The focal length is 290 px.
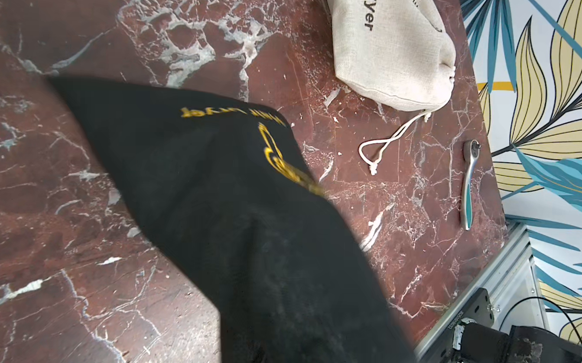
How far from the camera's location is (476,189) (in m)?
0.543

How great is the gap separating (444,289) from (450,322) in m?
0.051

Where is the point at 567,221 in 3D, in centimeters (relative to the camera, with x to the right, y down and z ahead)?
(54.7, 7.4, 58.1)

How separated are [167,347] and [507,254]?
64.8 cm

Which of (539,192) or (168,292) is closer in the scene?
(168,292)

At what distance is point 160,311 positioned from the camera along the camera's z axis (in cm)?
25.6

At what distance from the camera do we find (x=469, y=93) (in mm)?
540

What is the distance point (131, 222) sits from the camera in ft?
0.809

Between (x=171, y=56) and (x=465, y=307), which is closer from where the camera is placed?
(x=171, y=56)

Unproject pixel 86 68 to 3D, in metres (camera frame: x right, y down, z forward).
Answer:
(-0.165, -0.086, 0.233)

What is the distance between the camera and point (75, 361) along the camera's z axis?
223mm

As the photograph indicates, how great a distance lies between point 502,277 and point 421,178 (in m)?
0.307

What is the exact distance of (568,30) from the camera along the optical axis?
48.7cm

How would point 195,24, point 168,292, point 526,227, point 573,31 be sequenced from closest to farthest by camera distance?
point 168,292 → point 195,24 → point 573,31 → point 526,227

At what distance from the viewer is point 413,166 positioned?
1.472 feet

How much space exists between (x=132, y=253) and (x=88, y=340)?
68 millimetres

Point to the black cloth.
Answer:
[232,216]

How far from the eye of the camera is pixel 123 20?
9.79 inches
